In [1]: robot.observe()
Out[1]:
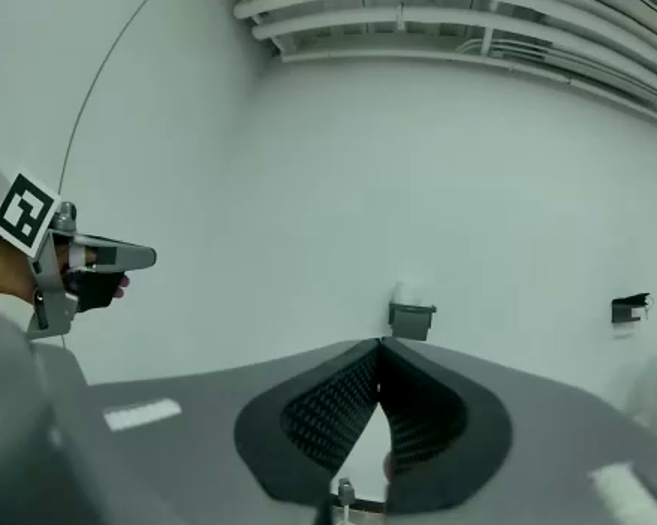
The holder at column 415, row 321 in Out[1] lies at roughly 86.7 centimetres from the camera.
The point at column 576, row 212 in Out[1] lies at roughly 68.1 centimetres from the camera.
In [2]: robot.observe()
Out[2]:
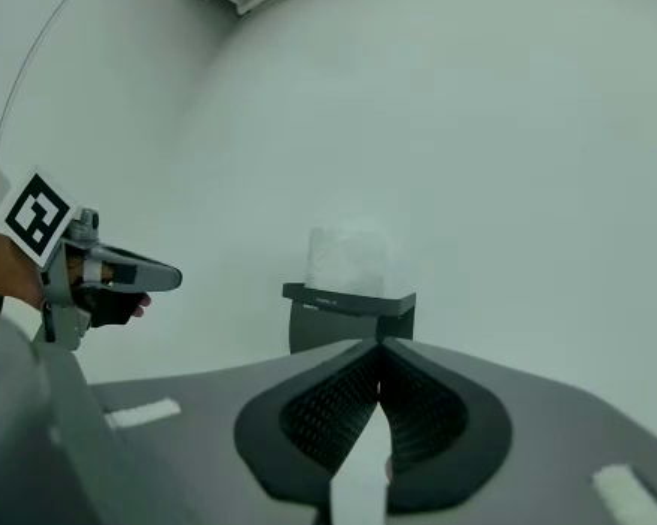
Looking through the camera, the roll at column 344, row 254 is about 37.4 centimetres away.
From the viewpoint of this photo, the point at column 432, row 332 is 34.8 centimetres away.
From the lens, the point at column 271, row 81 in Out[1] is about 140.5 centimetres away.
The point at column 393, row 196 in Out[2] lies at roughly 39.6 centimetres from the camera.
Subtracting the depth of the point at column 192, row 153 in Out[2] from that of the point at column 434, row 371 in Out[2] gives -82.1 centimetres.
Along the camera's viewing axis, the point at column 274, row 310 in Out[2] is 53.5 centimetres out.
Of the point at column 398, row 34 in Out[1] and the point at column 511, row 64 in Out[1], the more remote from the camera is the point at column 398, row 34 in Out[1].
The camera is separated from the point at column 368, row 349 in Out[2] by 9.9 centimetres.
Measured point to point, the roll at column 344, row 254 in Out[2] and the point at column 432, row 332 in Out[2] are 19.7 centimetres apart.
